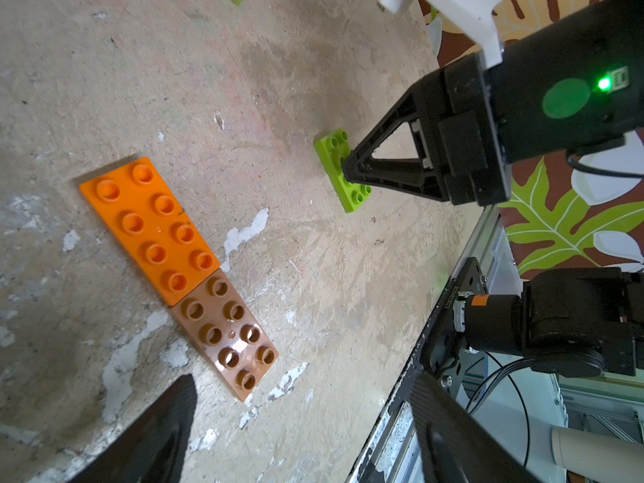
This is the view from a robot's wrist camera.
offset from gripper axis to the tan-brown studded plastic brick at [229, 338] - left by 4.2 centimetres; down by 2.4 centimetres
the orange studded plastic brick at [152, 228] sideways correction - left by 7.4 centimetres
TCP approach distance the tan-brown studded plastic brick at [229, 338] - 4.6 centimetres
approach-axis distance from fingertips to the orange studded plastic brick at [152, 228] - 5.6 centimetres
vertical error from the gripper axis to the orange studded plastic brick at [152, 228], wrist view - up by 3.3 centimetres
